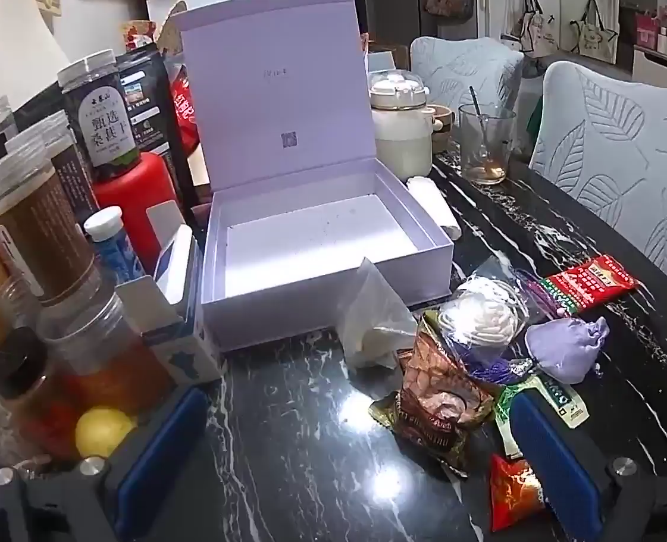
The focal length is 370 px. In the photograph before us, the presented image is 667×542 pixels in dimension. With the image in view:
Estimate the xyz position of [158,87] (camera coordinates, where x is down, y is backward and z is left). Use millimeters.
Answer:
(-229, -377, 221)

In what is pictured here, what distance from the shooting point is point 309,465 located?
225mm

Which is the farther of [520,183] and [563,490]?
[520,183]

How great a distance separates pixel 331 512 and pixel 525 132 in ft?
7.899

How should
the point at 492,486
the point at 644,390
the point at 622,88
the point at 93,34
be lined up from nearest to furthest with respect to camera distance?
the point at 492,486
the point at 644,390
the point at 622,88
the point at 93,34

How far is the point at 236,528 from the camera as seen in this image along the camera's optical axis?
191 mm

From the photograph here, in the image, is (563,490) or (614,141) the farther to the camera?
(614,141)

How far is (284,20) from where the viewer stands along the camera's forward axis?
37.5 centimetres

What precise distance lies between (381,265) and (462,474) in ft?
0.571

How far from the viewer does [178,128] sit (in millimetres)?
420

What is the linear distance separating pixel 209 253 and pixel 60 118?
20.0 cm

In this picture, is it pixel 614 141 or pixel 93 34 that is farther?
pixel 93 34

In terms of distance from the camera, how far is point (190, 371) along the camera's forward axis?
27.6 cm

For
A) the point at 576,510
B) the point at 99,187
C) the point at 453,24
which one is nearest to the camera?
the point at 576,510

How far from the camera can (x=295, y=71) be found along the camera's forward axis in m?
0.405

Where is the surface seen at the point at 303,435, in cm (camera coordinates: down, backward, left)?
(11.8, -24.5, 2.3)

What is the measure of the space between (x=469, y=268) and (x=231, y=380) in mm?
259

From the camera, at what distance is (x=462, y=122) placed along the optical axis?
473mm

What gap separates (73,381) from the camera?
218 millimetres

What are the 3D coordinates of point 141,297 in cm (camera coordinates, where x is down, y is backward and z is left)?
(1.7, -22.4, 13.1)

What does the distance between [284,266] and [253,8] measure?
0.318 metres

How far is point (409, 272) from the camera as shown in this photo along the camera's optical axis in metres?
0.309

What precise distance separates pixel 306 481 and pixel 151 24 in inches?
41.38
